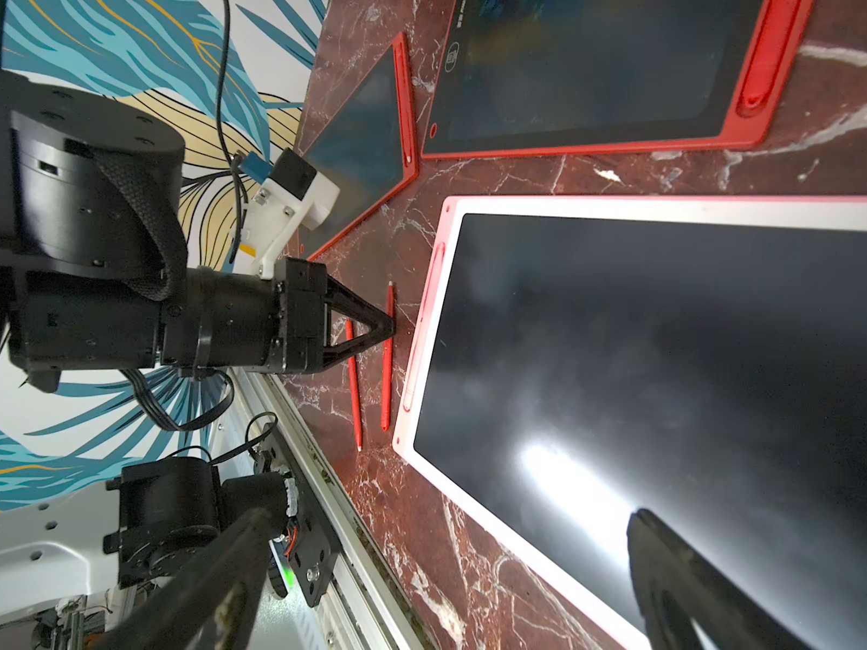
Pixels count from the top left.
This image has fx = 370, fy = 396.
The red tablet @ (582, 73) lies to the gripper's right.
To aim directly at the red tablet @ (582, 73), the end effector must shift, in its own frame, up.
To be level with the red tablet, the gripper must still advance 18 cm.
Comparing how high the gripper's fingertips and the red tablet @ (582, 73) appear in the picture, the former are lower.
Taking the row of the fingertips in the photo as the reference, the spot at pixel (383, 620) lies below it.
